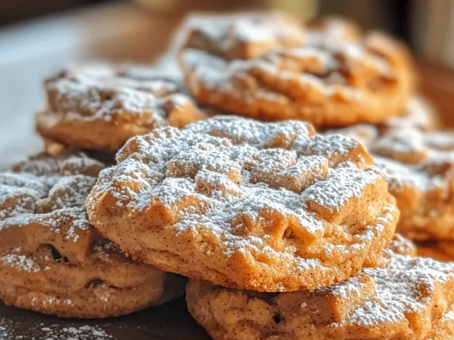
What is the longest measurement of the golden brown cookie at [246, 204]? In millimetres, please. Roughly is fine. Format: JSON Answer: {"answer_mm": 75}
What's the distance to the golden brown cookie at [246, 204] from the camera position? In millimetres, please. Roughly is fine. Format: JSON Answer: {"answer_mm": 353}
